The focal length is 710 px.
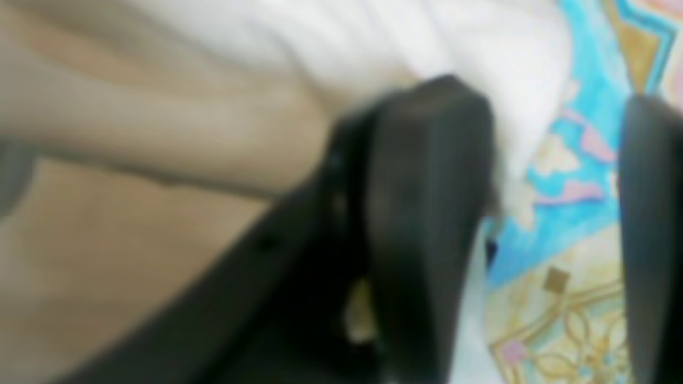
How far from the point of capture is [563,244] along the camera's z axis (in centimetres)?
21.7

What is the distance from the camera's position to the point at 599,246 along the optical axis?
21.7 centimetres

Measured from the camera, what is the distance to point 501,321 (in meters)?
0.220

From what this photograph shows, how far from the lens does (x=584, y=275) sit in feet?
0.715

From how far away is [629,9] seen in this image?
0.692 feet

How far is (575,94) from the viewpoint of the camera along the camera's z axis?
212mm

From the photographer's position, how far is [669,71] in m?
0.213

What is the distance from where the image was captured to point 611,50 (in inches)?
8.32
